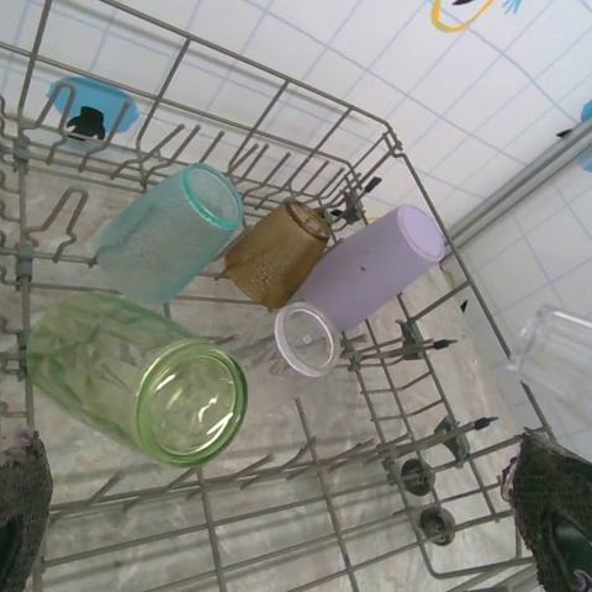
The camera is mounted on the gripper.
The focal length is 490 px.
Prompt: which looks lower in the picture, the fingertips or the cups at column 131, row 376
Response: the fingertips

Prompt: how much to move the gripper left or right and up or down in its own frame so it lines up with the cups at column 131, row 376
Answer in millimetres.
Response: left by 69 mm, then down by 63 mm

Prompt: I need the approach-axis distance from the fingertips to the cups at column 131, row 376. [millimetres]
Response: about 113 mm

